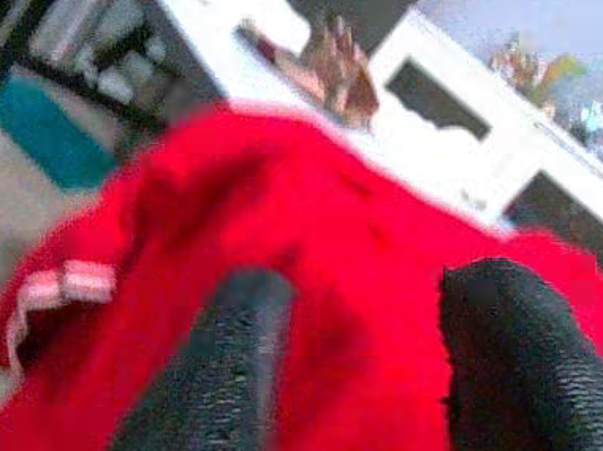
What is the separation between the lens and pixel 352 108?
23.18 inches

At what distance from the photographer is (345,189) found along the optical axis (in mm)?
283

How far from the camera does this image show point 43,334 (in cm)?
32.2

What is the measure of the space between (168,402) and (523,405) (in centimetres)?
3.7

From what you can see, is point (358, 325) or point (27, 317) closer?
point (358, 325)

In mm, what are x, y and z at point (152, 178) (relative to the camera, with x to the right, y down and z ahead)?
(-68, -22, 293)

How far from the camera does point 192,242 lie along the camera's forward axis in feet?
0.88

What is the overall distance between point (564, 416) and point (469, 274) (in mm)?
35

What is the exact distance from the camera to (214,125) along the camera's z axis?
29.5 cm

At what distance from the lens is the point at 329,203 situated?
0.861ft

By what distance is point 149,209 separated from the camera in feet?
0.96

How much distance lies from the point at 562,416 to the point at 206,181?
0.23 m

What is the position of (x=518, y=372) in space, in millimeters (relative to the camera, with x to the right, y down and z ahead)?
(24, 16, 70)

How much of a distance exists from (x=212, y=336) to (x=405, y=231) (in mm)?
204

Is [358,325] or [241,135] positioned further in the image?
[241,135]

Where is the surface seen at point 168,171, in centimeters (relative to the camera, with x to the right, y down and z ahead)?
(-6.0, -2.4, 29.0)

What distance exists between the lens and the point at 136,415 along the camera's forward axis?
0.07 meters

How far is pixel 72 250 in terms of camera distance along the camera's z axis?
11.66 inches

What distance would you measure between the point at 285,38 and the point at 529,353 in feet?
1.73
